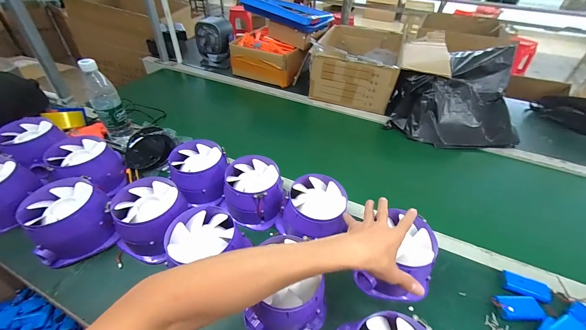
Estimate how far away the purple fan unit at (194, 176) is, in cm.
59.6
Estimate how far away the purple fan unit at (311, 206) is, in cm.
52.5
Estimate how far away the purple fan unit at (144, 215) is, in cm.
50.0
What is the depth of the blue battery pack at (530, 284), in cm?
46.3
